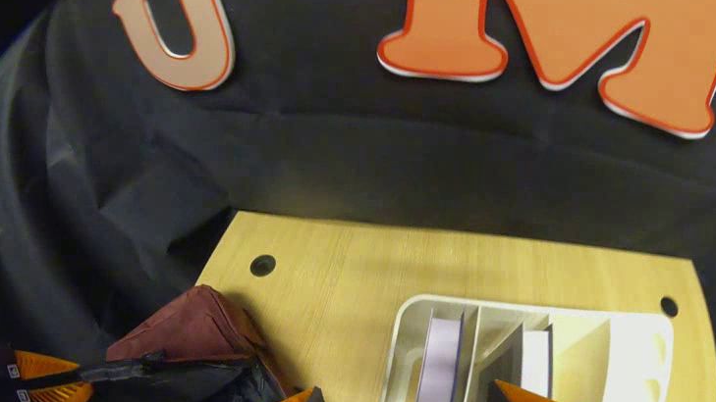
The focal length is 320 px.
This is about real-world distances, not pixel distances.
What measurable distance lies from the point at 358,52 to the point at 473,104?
13.3 cm

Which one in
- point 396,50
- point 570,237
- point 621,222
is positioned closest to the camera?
point 396,50

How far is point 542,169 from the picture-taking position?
0.346m

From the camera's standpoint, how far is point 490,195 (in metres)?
0.429

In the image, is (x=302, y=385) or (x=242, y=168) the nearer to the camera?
(x=302, y=385)

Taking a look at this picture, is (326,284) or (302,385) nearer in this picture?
(302,385)

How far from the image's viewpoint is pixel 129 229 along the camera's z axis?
0.560 metres

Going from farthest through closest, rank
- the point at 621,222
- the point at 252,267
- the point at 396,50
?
the point at 252,267
the point at 621,222
the point at 396,50

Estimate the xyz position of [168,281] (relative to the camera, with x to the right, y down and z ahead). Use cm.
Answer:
(-45.1, 18.9, 62.3)

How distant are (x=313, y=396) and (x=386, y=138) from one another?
13.32 inches

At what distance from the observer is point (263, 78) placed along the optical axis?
0.353 meters

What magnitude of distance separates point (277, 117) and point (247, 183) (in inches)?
8.90

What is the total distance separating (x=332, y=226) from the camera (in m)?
0.660

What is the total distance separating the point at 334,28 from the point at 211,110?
0.249 meters

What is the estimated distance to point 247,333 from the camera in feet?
1.292

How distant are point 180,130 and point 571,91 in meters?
0.581

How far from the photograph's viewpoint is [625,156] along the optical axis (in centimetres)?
26.8

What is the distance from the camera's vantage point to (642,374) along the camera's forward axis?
0.191 m

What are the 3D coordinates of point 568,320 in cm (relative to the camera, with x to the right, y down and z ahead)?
(23.7, 14.4, 27.4)

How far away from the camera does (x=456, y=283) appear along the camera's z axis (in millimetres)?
510

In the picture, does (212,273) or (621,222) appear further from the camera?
(212,273)

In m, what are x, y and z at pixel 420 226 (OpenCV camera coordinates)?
(0.117, 0.052, 0.580)

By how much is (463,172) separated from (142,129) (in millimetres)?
602
